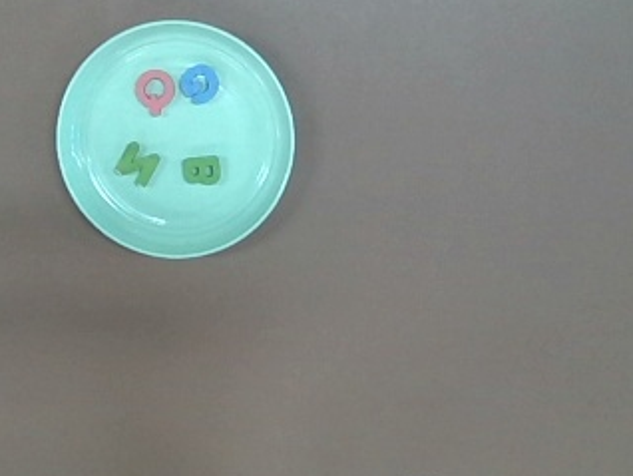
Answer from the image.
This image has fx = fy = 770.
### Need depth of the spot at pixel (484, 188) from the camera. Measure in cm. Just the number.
68.5

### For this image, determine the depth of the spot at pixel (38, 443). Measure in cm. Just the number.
70.2

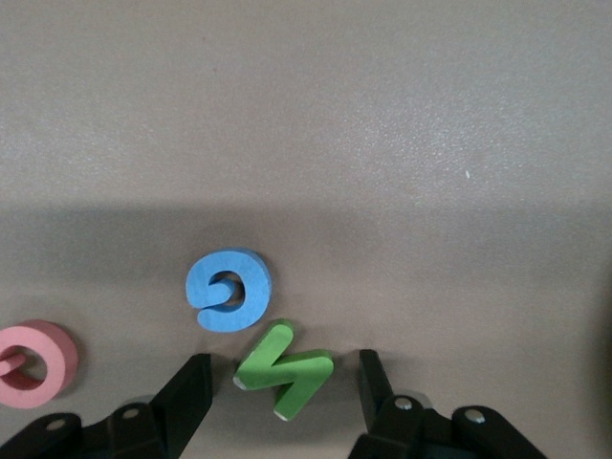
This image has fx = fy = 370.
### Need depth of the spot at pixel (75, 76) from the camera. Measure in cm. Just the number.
13.8

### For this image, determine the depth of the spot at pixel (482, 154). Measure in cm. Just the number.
14.4

